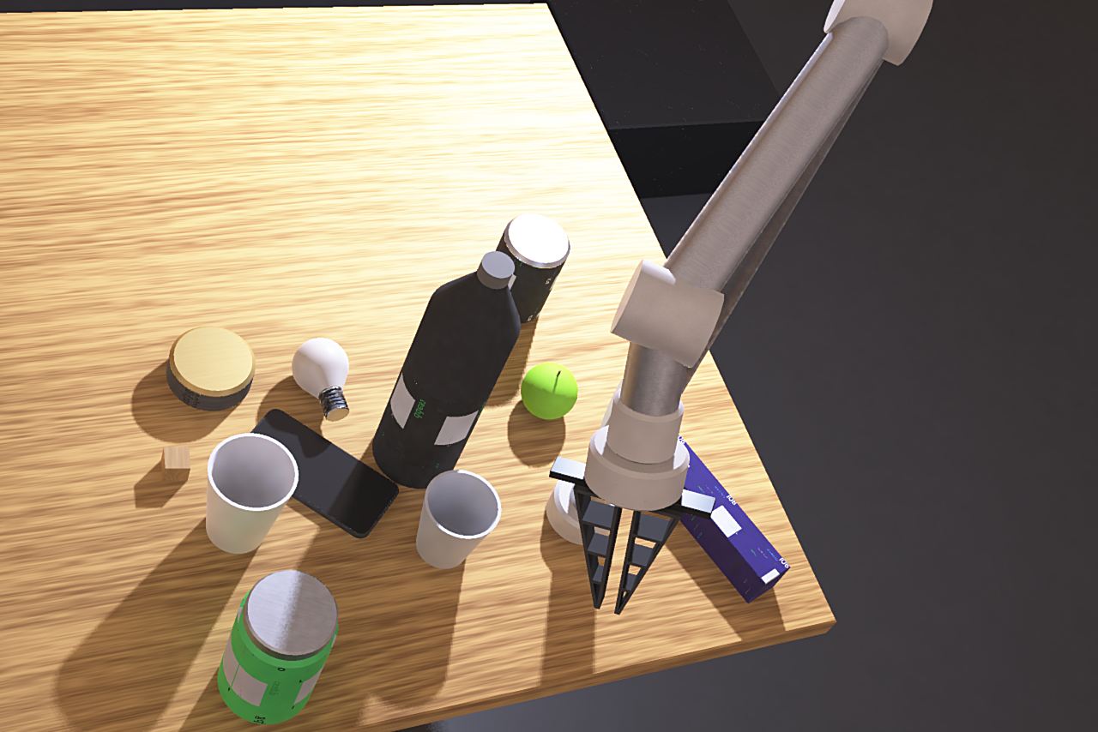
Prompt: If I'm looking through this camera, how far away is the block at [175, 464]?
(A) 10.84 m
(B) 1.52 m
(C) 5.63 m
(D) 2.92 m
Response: B

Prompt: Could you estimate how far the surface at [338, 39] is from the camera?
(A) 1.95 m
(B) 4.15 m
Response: A

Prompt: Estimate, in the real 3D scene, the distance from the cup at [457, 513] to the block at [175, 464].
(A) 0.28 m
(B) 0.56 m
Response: A

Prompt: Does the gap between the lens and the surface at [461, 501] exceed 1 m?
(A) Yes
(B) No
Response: A

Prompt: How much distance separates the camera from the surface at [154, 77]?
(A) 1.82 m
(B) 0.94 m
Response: A

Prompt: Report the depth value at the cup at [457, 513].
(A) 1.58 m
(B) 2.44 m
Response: A

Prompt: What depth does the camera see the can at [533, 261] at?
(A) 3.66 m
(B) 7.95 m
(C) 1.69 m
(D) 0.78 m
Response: C

